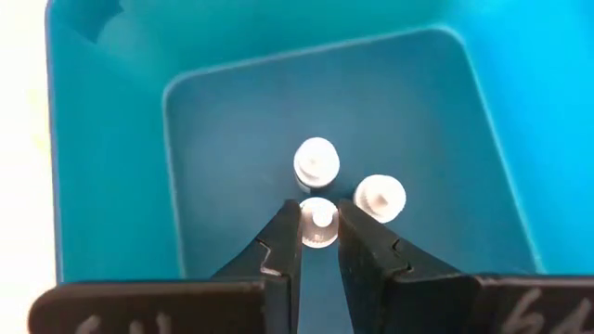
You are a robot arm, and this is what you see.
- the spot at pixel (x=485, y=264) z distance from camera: 0.141 m
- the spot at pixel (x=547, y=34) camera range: 0.117 m
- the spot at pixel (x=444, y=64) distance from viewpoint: 0.160 m
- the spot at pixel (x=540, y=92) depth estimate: 0.124 m
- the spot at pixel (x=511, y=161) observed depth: 0.144 m
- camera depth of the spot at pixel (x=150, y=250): 0.127 m
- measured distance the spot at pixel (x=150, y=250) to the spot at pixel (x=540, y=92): 0.176 m
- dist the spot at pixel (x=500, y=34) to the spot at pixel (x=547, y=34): 0.021 m
